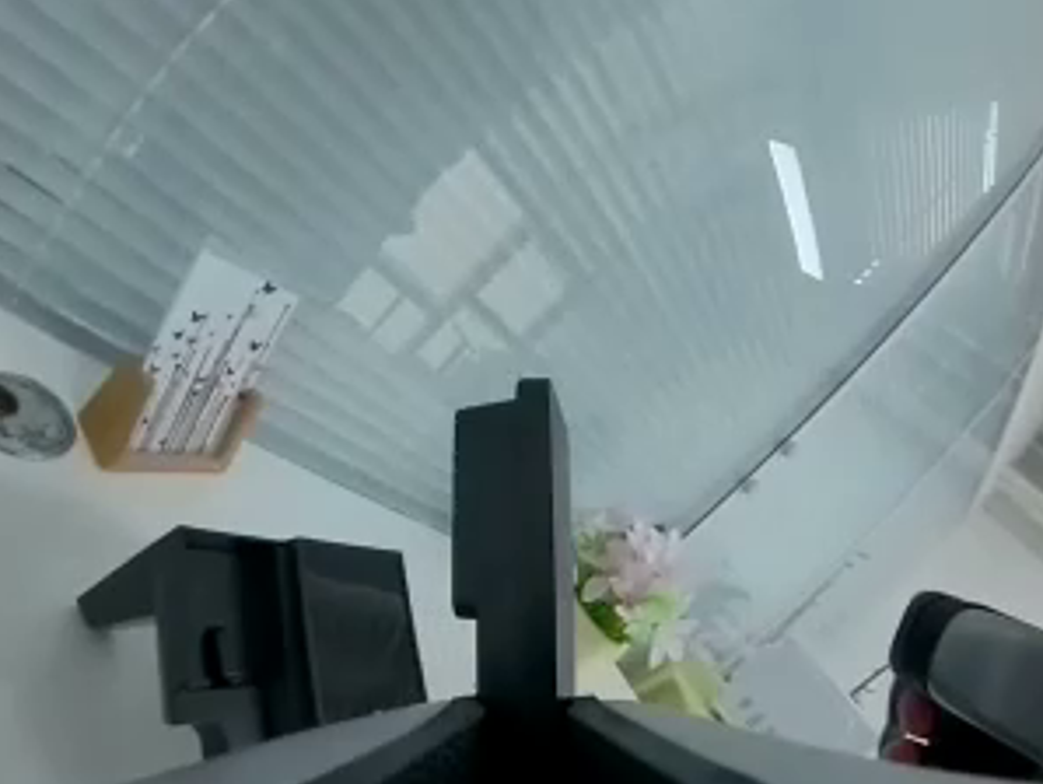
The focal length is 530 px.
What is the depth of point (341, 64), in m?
0.296
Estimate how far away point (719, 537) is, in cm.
96.8
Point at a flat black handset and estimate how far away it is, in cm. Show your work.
Location: (516, 558)
Endpoints: (512, 397), (512, 705)
Apparent span = 705 - 397 = 308 px
Physical span ≈ 6.7 cm
Depth = focal length × physical span / apparent span = 530 × 6.7 / 308 = 11.5 cm
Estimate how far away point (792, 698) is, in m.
0.997
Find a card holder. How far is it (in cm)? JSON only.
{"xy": [194, 372], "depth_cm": 29.1}
